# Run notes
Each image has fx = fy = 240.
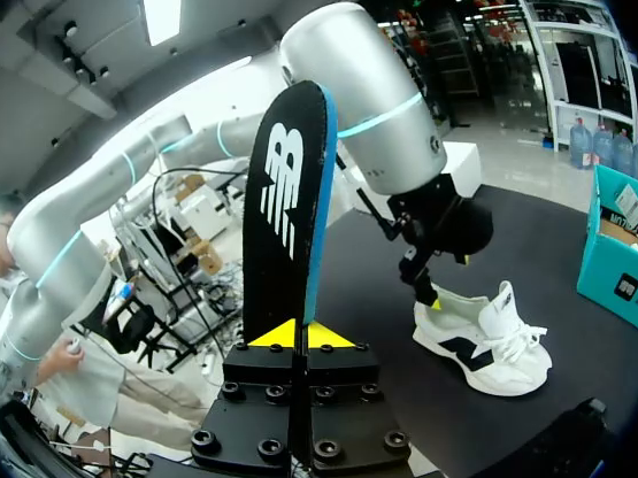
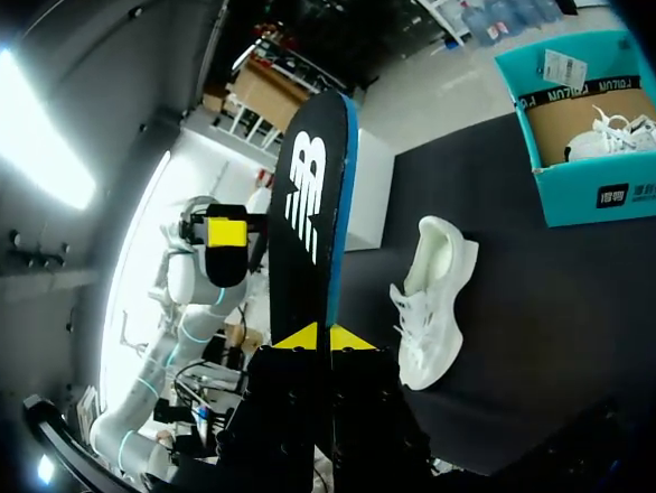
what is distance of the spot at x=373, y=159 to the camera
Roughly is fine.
60 centimeters
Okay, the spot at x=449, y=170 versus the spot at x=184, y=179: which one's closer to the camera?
the spot at x=449, y=170
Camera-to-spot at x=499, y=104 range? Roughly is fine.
111 centimeters
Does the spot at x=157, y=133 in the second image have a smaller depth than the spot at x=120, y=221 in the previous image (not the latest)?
nope
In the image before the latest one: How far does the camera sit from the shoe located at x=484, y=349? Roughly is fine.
28 centimeters
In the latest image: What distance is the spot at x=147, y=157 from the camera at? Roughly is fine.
353 centimeters
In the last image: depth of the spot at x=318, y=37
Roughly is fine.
347 centimeters
